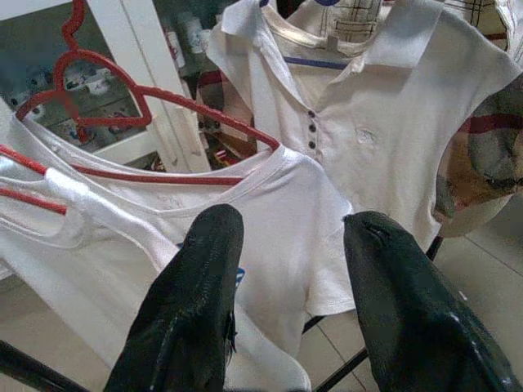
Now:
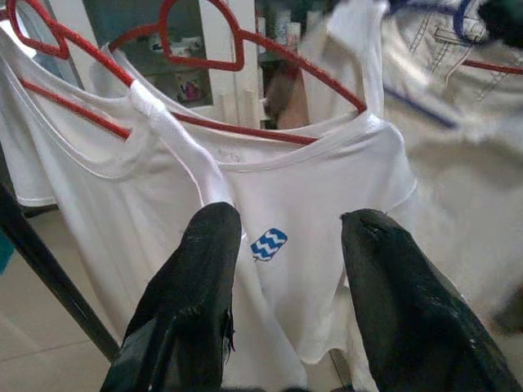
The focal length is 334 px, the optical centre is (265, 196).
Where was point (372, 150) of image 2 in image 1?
[296, 180]
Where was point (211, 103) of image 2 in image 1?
[144, 128]
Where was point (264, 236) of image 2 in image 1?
hidden
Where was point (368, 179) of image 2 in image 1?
[301, 205]
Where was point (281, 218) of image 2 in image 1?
hidden
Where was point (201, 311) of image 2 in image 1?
on the gripper
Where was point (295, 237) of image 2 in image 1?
[251, 267]
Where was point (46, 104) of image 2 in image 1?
out of view
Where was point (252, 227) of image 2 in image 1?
hidden
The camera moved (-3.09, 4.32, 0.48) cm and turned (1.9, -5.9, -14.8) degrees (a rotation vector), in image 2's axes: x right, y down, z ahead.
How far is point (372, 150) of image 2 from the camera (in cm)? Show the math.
In image 1: (296, 180)
Lens distortion: small
Corrected for the turn = (296, 180) rotated by (-1.9, 5.9, 14.8) degrees = (332, 204)
Parallax in y = 204 - 150 = 54 px
Pixels from centre = 204 - 196 = 8 px
Depth = (focal length * move down - pixels from centre * move ahead) / parallax = (334 * 4.32 - 8 * 0.48) / 54 = (1442.88 - 3.84) / 54 = 1439.04 / 54 = 26.6 cm
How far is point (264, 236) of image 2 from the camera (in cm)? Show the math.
In image 1: hidden, so can't triangulate
Depth: about 37.3 cm
